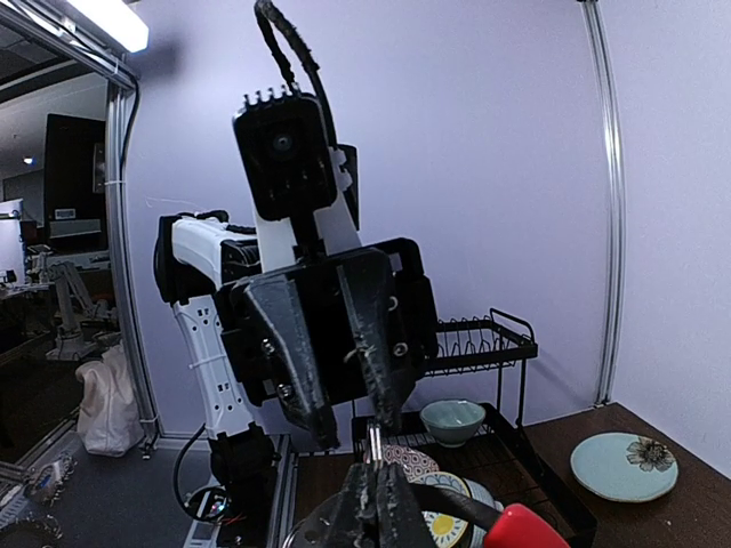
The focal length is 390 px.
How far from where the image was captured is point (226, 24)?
59.6 cm

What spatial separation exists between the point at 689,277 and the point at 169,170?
38.35 inches

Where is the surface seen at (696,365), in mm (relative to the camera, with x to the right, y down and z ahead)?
(591, 173, 517)

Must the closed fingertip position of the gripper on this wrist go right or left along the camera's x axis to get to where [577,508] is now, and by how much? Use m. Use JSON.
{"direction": "right", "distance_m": 0.266}

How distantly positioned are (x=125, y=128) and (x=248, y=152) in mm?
658

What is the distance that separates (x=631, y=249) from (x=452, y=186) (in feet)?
1.40

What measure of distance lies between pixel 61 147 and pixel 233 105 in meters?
0.39

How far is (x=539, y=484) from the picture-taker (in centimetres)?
49.4

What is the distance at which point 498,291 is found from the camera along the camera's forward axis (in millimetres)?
732

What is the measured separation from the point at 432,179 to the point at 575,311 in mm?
424

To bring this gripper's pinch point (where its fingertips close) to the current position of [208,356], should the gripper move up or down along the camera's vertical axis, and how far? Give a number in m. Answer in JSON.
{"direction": "down", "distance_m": 0.058}

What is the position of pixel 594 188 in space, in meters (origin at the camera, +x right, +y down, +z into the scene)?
(0.481, -0.176, 0.728)

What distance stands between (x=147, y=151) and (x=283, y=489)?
2.105 feet

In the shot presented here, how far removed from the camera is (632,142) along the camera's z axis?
665mm

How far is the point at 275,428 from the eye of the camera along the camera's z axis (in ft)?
2.32

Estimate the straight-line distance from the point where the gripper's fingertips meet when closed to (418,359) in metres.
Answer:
0.09

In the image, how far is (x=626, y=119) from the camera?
0.67m

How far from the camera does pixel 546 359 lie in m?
0.77

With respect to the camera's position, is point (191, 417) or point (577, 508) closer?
point (577, 508)

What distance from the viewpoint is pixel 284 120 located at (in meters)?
0.14

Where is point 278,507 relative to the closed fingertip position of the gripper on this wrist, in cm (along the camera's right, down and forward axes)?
(-14.2, 30.5, 41.0)

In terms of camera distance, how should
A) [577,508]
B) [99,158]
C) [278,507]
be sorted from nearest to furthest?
[577,508], [278,507], [99,158]

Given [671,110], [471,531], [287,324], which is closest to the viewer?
[287,324]

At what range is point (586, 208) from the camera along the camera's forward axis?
28.78 inches

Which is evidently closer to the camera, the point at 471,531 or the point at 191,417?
the point at 471,531

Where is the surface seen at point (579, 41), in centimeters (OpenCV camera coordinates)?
(46.8, -51.2, 67.7)

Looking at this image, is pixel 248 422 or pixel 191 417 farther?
pixel 191 417
